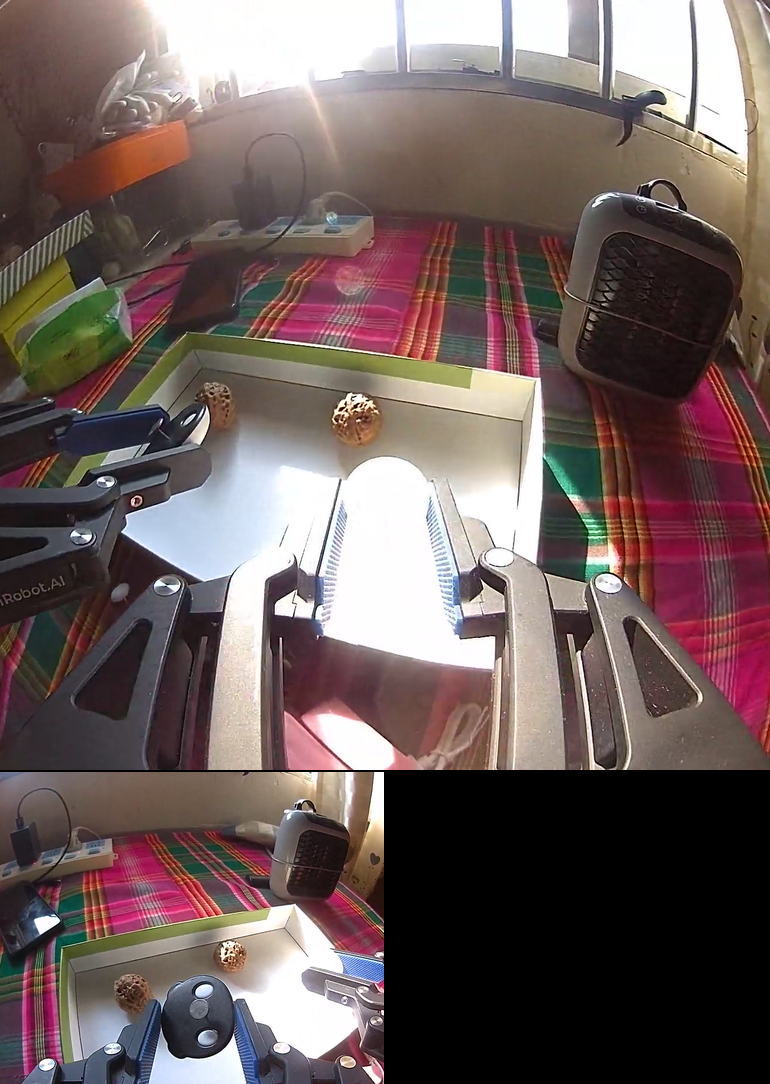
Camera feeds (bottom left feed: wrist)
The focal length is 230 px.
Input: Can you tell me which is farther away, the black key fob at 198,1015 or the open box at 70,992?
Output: the open box
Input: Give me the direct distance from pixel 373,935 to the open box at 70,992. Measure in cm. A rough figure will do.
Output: approximately 41 cm
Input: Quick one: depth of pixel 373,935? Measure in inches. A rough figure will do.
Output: approximately 11 in
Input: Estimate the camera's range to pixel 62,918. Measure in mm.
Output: approximately 241 mm
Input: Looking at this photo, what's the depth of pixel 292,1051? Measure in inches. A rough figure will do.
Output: approximately 3 in
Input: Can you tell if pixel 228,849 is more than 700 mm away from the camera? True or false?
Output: false
